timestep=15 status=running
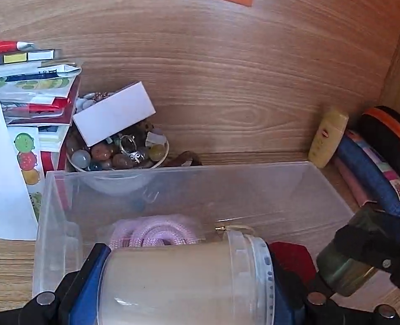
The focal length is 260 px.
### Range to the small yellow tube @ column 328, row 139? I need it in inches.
14.5 inches

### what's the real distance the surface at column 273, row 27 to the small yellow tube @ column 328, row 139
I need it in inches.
7.5 inches

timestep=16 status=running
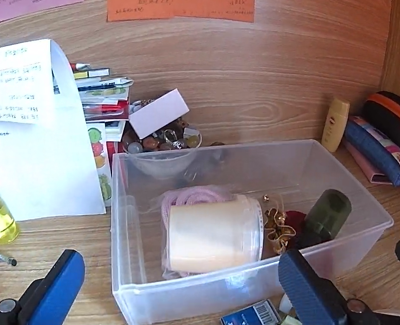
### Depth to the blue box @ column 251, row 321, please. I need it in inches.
7.3 inches

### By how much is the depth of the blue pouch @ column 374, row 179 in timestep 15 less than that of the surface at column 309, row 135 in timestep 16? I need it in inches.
6.5 inches

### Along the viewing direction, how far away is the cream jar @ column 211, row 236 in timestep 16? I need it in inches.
6.9 inches

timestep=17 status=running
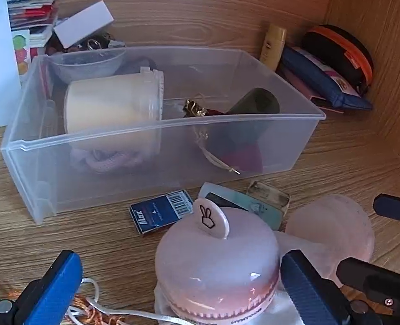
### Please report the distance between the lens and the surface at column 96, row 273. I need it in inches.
5.9 inches

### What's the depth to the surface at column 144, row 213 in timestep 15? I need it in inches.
9.0 inches

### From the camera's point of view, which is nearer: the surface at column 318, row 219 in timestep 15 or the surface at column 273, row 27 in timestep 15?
The surface at column 318, row 219 in timestep 15

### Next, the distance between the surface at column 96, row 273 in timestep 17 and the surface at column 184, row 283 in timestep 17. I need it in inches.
3.3 inches

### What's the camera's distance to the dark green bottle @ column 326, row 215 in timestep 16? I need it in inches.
9.5 inches

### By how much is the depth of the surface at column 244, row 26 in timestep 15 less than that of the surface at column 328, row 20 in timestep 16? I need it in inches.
3.1 inches

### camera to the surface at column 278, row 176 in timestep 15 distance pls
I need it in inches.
10.0 inches

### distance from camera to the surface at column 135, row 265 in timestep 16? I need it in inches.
9.0 inches

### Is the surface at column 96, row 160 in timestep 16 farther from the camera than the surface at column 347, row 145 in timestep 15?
Nope

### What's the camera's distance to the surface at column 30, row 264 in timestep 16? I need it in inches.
8.6 inches

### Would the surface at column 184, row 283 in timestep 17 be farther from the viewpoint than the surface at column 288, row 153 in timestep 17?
Nope

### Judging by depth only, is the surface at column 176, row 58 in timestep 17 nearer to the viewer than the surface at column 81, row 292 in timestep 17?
Nope

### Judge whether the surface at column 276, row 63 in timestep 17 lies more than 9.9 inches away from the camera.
Yep

